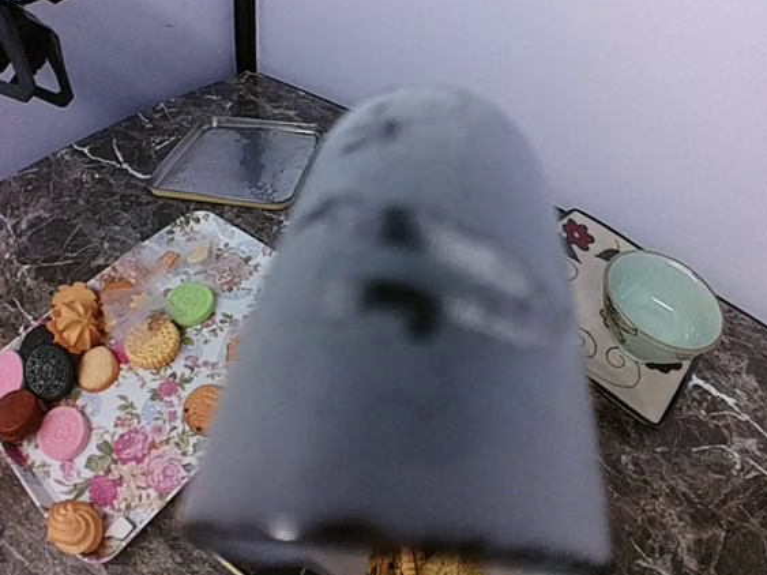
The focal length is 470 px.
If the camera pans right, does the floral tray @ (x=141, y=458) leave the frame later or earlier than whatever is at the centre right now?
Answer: earlier
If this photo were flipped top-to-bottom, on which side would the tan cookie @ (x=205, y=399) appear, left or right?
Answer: left
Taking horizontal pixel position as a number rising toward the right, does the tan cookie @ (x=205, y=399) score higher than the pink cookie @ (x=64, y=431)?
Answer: yes
